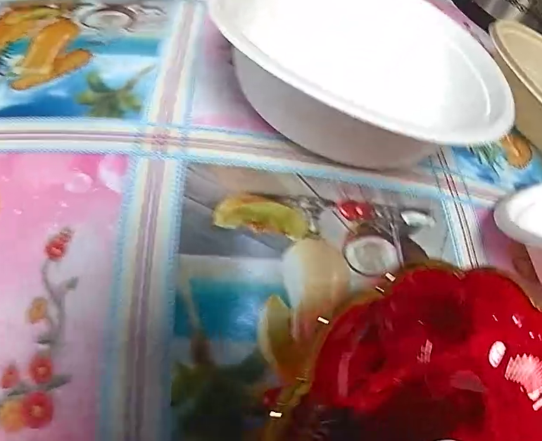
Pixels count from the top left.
what is distance of pixel (168,330) to the camera
I need it in m. No need to be exact.
Answer:
The camera is 0.14 meters from pixel (168,330).
closest to cam between pixel (228,373) and pixel (363,287)?
Answer:
Pixel (228,373), by the look of it.
Not the pixel distance, the real one: how far is pixel (494,237) from pixel (363,287)? I need it in m. No need to be exact.
Answer:
I get 0.09 meters.
Now find how far pixel (155,230) is from pixel (161,375). I need it in m. No need to be exact.
Answer:
My estimate is 0.05 meters.
Tell me the distance between the camera and pixel (494,237). I need it in m. No need to be exact.
Answer:
Maybe 0.20 meters.
Estimate how far from the lens pixel (155,230) is. I need it in m. No need to be exact.
Answer:
Roughly 0.16 meters from the viewpoint.
How far does pixel (161,375) lie from the point of view of this shot? I need it in m. No need to be exact.
Answer:
0.13 meters from the camera.
